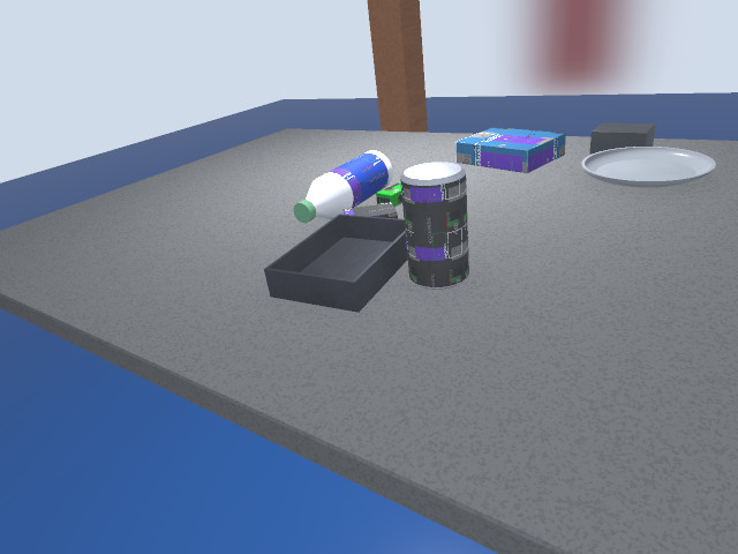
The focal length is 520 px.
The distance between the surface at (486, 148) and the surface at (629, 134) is 9.1 inches.
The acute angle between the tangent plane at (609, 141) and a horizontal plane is 90°.
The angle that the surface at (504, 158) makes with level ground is 90°.
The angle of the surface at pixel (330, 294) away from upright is 0°.
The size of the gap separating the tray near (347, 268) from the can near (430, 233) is 0.7 inches.
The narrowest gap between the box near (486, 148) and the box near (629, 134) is 1.6 inches.
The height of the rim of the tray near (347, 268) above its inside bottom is 1.2 inches.
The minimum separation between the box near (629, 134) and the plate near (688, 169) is 0.3 inches.
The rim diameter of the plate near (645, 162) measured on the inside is 6.7 inches.
